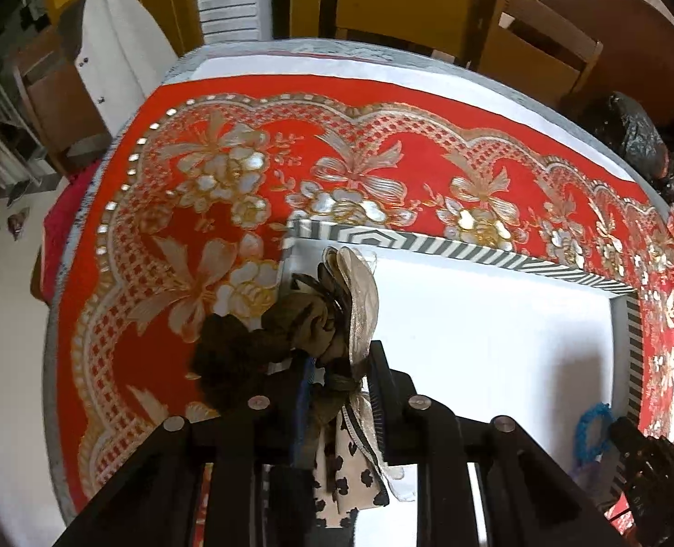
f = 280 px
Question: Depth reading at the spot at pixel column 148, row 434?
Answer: 0.127 meters.

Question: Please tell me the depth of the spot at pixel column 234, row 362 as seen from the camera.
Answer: 0.101 meters.

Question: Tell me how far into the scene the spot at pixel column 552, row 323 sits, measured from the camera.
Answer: 0.173 meters.

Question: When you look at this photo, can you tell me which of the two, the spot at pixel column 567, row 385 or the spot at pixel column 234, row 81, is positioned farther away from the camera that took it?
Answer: The spot at pixel column 234, row 81.

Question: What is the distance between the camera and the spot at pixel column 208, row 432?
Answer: 0.067 meters.

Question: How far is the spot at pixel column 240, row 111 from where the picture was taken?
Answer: 0.211 meters.

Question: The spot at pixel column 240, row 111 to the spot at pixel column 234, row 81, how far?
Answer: 0.058 meters.

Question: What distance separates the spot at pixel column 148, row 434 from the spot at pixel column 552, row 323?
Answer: 0.302 meters.

